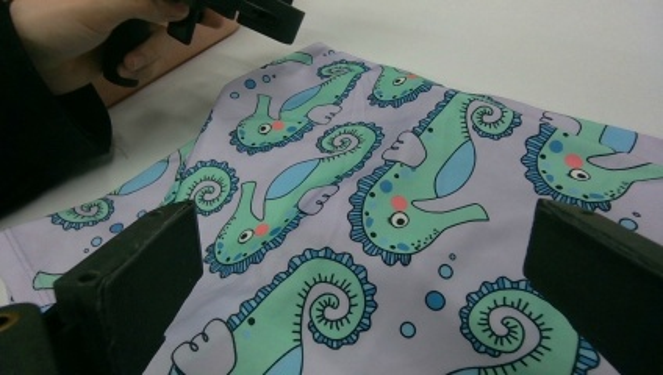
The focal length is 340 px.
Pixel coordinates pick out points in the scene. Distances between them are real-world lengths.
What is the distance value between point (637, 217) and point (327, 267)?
132 mm

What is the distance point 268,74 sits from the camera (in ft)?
0.867

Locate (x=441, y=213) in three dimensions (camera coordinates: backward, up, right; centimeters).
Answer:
(-16.0, -1.2, 5.2)

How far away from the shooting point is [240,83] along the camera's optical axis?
0.255m

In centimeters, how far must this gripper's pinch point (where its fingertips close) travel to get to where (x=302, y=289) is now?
5.6

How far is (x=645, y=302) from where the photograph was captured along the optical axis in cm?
6.2

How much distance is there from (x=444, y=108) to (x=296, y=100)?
109 millimetres

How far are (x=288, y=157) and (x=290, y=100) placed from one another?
6.4 cm

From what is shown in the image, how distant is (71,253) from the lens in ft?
0.670

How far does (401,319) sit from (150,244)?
103mm

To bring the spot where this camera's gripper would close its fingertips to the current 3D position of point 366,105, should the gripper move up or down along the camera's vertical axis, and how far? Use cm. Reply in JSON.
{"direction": "up", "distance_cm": 6.1}

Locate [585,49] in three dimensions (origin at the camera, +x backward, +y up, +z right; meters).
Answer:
(-0.246, 0.101, 0.186)

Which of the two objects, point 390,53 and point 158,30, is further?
point 390,53

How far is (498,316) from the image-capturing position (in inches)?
5.11

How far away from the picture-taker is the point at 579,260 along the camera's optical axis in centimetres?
7.5

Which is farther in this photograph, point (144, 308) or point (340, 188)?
point (340, 188)

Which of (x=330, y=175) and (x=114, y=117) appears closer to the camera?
(x=330, y=175)

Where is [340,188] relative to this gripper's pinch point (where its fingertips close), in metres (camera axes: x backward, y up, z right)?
(-0.064, 0.006, -0.004)

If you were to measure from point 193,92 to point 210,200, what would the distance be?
155 millimetres

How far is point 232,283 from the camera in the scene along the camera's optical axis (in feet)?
0.526

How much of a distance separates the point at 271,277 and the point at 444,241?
8.0cm

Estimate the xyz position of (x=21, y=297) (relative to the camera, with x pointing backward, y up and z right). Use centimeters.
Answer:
(-18.9, -6.2, -17.3)

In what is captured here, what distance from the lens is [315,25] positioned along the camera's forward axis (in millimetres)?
356

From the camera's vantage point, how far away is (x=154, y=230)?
74 millimetres

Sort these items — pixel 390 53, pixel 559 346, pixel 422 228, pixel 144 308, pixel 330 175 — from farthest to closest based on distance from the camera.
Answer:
pixel 390 53 > pixel 330 175 > pixel 422 228 > pixel 559 346 > pixel 144 308

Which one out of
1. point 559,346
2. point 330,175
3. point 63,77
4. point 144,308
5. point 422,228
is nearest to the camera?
point 144,308

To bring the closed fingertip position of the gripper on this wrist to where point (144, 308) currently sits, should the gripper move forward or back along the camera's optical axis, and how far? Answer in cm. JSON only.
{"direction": "back", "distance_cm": 4.5}
